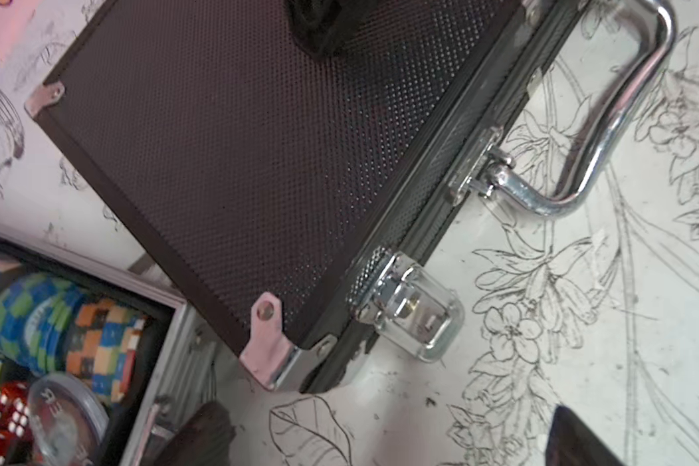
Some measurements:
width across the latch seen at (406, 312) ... 2.6 centimetres.
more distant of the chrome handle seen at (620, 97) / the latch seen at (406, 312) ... The chrome handle.
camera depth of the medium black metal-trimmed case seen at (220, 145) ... 17.8 centimetres.
